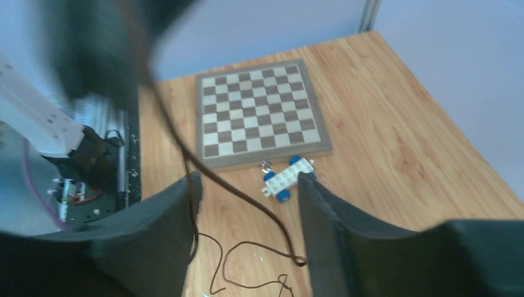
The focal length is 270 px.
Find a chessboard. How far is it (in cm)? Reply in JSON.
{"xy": [259, 124], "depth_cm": 59.9}
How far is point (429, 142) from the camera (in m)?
0.569
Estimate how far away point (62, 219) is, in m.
0.535
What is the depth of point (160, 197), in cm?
10.3
